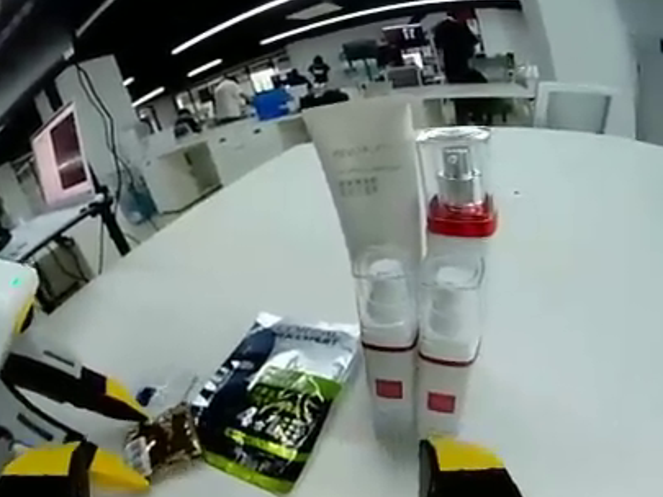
Question: Compare point 341,35 with point 246,370: which one is closer to the camera?
a: point 246,370
b: point 341,35
Answer: a

Question: Point 326,270 is how far from the camera?
a: 3570 mm
b: 1729 mm
c: 405 mm
d: 837 mm
Answer: c

Question: Could you estimate how much farther point 266,174 is from the camera than point 297,358?
a: 172 mm
b: 335 mm
c: 652 mm
d: 1270 mm
Answer: c

Question: Give the depth of point 446,461 relative to the camera.
a: 134 mm
b: 52 mm
c: 84 mm
d: 214 mm
Answer: c

